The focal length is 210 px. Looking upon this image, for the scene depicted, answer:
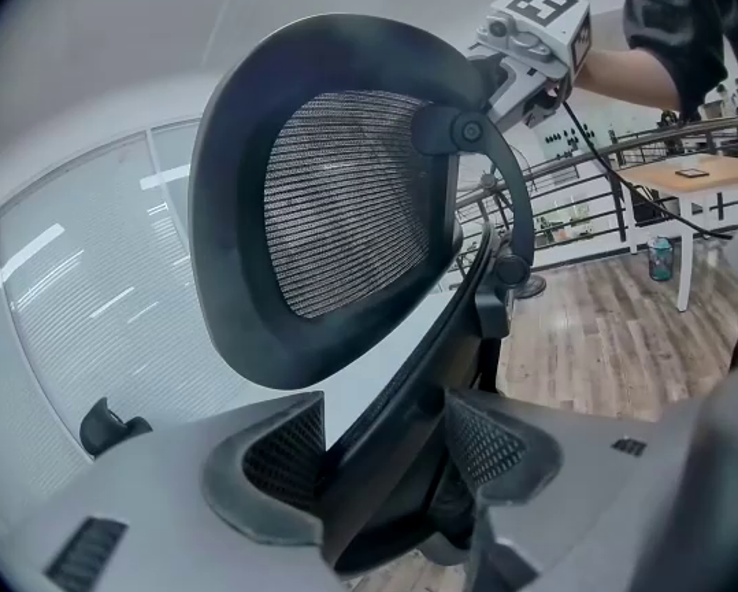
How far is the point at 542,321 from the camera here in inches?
45.16

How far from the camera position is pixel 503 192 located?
4.437ft

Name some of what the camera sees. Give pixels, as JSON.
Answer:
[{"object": "teal bottle", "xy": [659, 258]}]

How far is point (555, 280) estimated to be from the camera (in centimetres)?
139.0

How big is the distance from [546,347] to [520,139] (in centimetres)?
597.1

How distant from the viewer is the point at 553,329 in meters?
1.035

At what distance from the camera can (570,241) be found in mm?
1503

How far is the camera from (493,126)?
154mm

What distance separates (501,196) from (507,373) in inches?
53.08

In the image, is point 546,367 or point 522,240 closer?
point 522,240

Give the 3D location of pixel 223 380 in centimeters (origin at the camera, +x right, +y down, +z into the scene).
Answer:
(-72.1, 41.4, 88.5)

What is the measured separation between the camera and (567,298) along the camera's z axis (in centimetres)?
115.3

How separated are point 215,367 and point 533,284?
2345mm

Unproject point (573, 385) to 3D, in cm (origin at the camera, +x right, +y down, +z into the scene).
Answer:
(98.5, 45.4, 69.0)

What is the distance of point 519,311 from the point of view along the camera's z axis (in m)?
1.374

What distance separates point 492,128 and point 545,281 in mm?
1912
